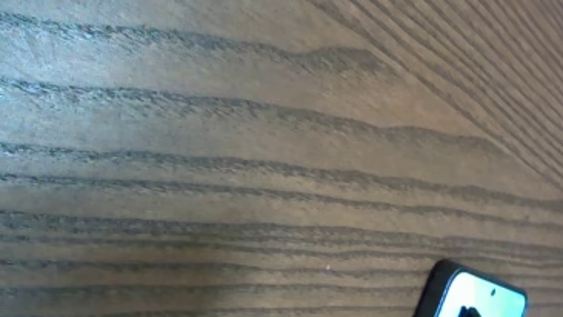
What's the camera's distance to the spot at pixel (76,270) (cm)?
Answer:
10.2 cm
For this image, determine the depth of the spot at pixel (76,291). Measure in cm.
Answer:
10.3 cm
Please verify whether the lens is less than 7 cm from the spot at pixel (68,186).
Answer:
no
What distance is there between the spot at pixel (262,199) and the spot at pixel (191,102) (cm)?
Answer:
3.5 cm
